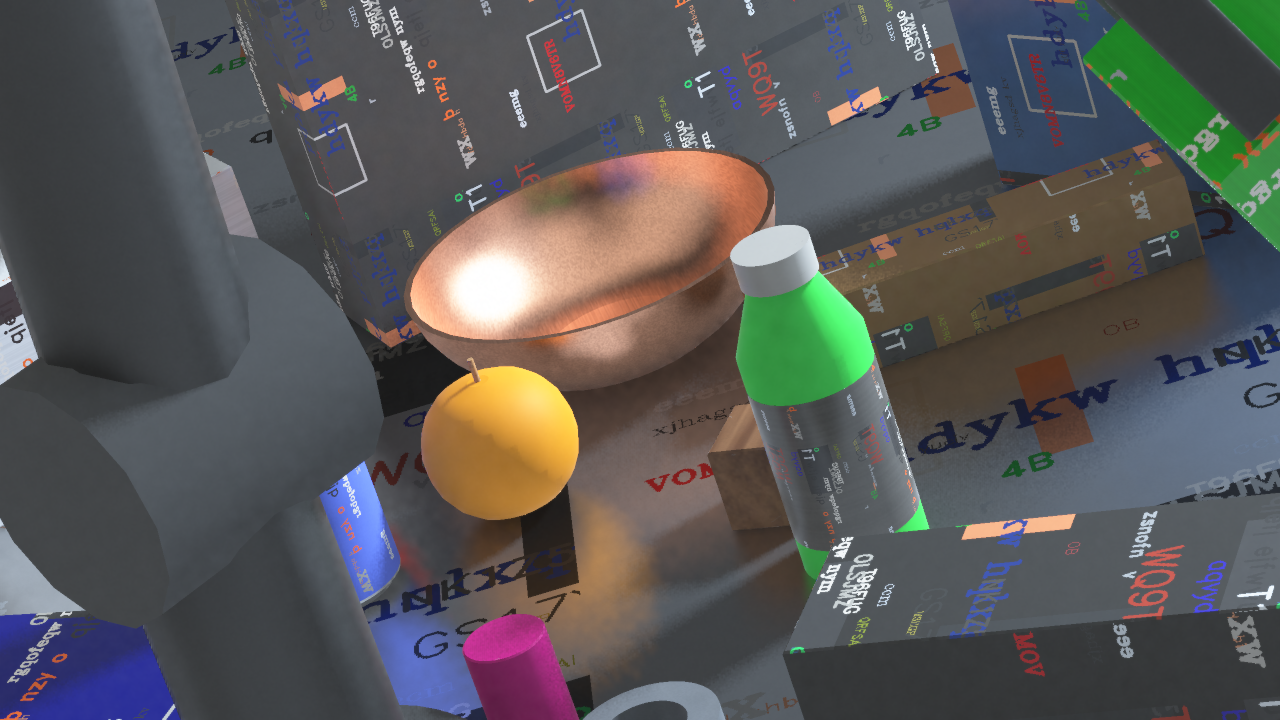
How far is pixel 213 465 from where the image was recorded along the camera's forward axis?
4.776 ft

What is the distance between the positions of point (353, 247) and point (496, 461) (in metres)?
0.216

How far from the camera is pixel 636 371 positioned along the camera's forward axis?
72.32 inches

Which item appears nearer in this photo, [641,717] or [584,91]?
[641,717]

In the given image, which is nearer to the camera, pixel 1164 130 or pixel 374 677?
pixel 1164 130

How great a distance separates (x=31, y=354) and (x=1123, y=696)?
24.50 inches

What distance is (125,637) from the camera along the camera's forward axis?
1739 millimetres

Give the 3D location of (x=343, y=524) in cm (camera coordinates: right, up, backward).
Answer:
(-11.6, -6.4, -174.2)

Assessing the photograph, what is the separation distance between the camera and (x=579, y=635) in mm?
1690

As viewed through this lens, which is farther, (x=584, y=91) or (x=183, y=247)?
(x=584, y=91)

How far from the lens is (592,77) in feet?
6.447

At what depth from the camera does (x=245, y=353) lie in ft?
4.827

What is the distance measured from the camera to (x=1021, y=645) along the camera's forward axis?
4.790 feet

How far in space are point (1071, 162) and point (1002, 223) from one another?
9.5cm

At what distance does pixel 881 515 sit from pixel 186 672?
0.932 feet

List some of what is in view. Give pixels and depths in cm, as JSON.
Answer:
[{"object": "bowl", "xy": [594, 267], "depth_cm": 194.2}, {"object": "box", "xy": [1018, 253], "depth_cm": 179.5}]

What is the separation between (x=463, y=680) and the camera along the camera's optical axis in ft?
5.534

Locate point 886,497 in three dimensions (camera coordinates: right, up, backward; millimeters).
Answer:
(91, -51, -1651)
